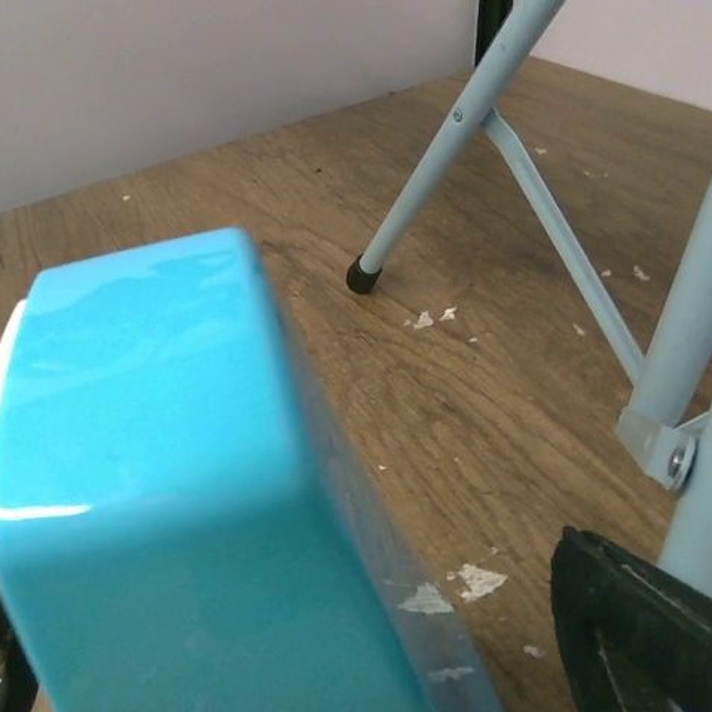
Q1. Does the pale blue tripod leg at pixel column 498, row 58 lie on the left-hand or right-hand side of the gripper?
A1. In this image, the pale blue tripod leg at pixel column 498, row 58 sits on the gripper's right.

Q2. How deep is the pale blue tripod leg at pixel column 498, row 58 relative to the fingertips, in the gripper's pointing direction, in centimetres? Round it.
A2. Looking down the gripper's axis, the fingertips are behind the pale blue tripod leg at pixel column 498, row 58 by 16 cm.

